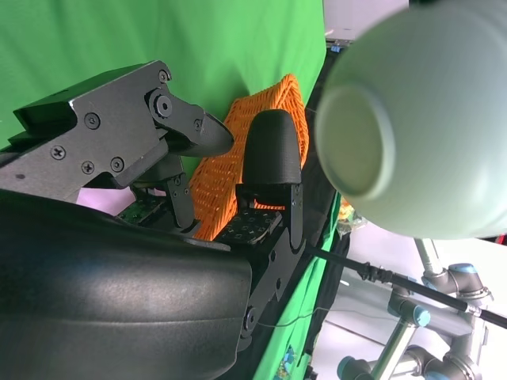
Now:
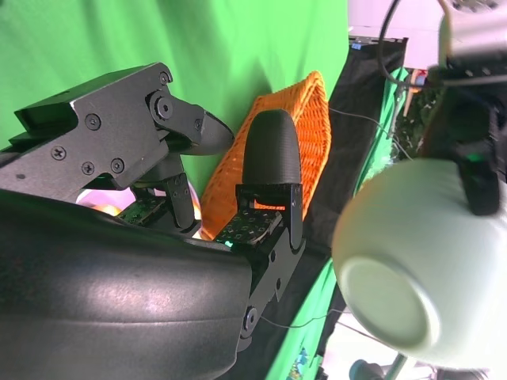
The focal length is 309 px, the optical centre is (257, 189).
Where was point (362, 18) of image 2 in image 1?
[341, 21]
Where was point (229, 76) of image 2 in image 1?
[205, 79]
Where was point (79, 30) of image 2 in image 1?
[50, 36]
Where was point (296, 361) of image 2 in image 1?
[283, 360]
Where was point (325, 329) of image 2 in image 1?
[312, 327]
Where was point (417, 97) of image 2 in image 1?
hidden
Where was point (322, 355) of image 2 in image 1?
[309, 354]
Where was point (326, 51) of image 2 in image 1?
[303, 54]
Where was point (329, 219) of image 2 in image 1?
[312, 219]
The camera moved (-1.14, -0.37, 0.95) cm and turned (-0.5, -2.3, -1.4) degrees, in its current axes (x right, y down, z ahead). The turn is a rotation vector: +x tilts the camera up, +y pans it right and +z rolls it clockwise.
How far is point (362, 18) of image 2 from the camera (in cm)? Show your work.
Match in image 1: (341, 21)
Lens distortion: small
Corrected for the turn = (341, 21) rotated by (0.5, 2.3, 1.4) degrees = (359, 18)
Parallax in x = 359 − 362 = -3 px, too small to triangulate
Depth by eye ≈ 226.8 cm
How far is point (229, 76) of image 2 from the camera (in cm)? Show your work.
Match in image 1: (205, 79)
Lens distortion: small
Corrected for the turn = (205, 79) rotated by (0.5, 2.3, 1.4) degrees = (220, 76)
Parallax in x = 220 − 229 = -9 px, too small to triangulate
Depth by eye ≈ 36.8 cm
